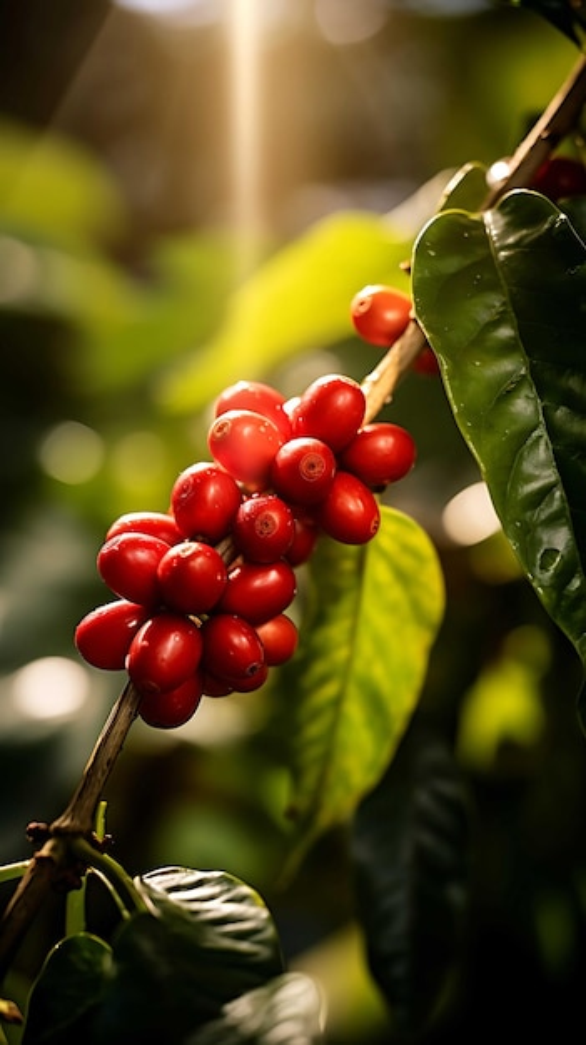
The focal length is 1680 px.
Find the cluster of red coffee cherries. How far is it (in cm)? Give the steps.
Position in the image: (239, 545)
Endpoints: (132, 681), (359, 388)
Apparent size = sqrt((359 - 132)**2 + (681 - 388)**2) = 371 px
True size ~ 7.2 cm
Distance = focal length * true size / apparent size = 1680 * 7.2 / 371 = 32.6 cm
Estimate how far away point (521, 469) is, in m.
0.316
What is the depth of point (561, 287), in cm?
32.5
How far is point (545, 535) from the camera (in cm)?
31.2
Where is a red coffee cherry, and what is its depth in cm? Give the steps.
Position in the image: (204, 501)
Endpoints: (204, 461), (206, 540)
Apparent size = sqrt((206 - 204)**2 + (540 - 461)**2) = 79 px
True size ~ 1.5 cm
Distance = focal length * true size / apparent size = 1680 * 1.5 / 79 = 31.9 cm
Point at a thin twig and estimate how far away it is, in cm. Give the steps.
Position in the image: (99, 767)
Endpoints: (69, 833), (134, 686)
Apparent size = sqrt((134 - 69)**2 + (833 - 686)**2) = 161 px
True size ~ 3.0 cm
Distance = focal length * true size / apparent size = 1680 * 3.0 / 161 = 31.3 cm
